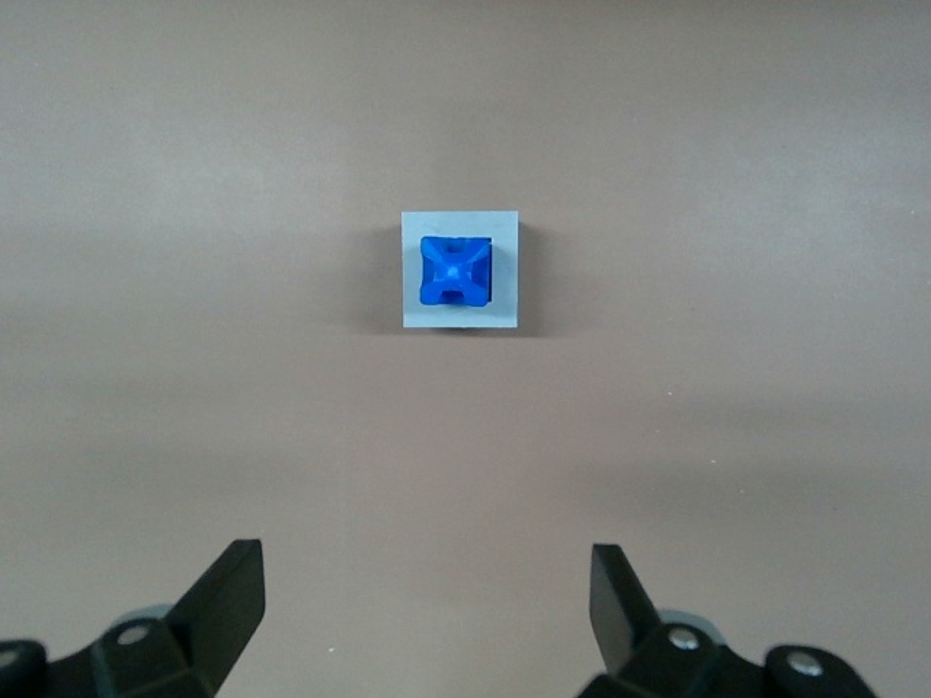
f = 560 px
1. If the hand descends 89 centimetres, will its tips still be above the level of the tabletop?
nope
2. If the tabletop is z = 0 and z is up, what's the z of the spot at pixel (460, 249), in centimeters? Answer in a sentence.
Its height is 8.1 centimetres.
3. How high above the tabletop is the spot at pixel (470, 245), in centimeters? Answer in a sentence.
Its height is 8.3 centimetres.
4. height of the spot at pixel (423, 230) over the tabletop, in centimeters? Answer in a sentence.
Its height is 8.0 centimetres.
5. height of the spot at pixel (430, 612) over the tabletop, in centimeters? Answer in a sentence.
It's 0.0 centimetres up.
